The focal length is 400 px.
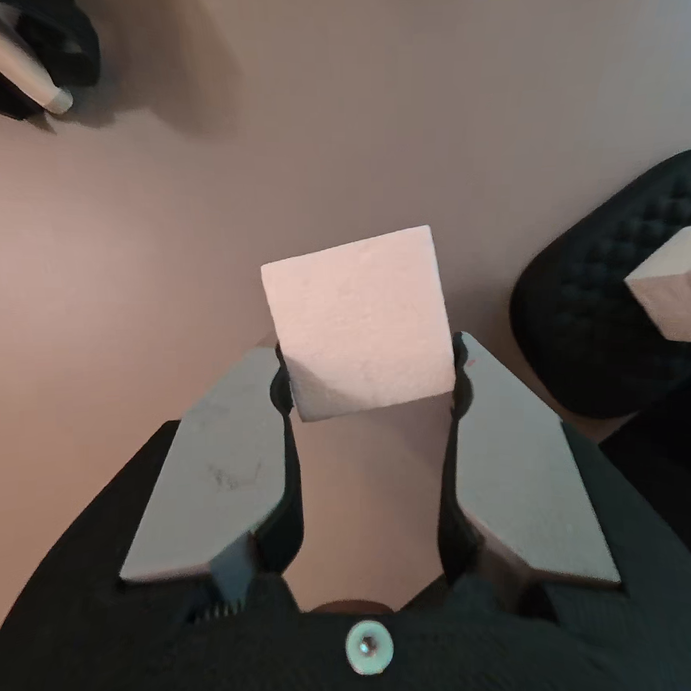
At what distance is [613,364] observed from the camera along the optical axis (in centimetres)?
24.4

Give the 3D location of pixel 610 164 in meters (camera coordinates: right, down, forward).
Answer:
(0.172, -0.116, 0.254)

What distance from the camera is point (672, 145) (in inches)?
9.98

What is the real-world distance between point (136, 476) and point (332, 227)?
0.202 metres

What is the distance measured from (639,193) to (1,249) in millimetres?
381

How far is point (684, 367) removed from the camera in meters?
0.245

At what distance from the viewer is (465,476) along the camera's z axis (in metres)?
0.075

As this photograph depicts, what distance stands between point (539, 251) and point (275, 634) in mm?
267

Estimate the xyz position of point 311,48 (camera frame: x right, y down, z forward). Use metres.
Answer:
(-0.019, -0.171, 0.245)

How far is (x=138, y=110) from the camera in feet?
0.804

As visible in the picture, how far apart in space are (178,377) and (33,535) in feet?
0.452

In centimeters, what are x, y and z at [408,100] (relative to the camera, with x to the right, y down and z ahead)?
(3.9, -14.7, 24.9)

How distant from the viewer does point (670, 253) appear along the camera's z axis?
219 mm

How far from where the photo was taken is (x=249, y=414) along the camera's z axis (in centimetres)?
9.4

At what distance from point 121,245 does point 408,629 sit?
263 mm

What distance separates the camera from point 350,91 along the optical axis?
0.812 ft

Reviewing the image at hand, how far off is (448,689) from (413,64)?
0.960 feet

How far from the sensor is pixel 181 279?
252 millimetres
